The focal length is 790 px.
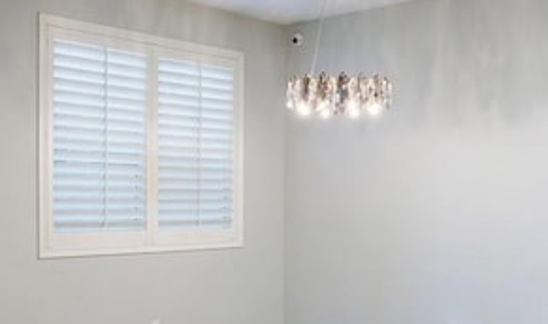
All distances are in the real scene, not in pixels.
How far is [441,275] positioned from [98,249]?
257 cm

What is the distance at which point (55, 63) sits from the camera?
5328mm

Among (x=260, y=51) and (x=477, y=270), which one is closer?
(x=477, y=270)

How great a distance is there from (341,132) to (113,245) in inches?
86.6

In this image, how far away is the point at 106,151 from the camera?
560 centimetres

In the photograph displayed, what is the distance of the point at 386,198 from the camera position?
6350 millimetres

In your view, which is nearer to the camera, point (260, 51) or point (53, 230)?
point (53, 230)

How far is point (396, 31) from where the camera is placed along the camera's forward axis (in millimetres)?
6365

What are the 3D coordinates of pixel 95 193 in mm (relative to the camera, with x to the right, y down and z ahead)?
(-1270, 221, 5529)

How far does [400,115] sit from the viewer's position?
6.31 m

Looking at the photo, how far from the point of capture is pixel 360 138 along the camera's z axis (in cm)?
656

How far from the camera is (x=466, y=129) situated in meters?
5.92

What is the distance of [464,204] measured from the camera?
5891 mm

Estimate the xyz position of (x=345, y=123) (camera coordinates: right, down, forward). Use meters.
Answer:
(0.59, -0.31, 6.65)

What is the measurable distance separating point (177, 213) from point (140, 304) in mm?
786

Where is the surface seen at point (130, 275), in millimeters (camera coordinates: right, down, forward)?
(-1057, 841, 5718)

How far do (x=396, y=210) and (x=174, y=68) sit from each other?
2.07 meters

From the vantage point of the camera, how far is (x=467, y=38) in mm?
5950

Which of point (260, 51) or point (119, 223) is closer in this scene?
point (119, 223)

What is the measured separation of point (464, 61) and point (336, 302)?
87.0 inches

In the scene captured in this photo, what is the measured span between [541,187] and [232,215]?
2456mm
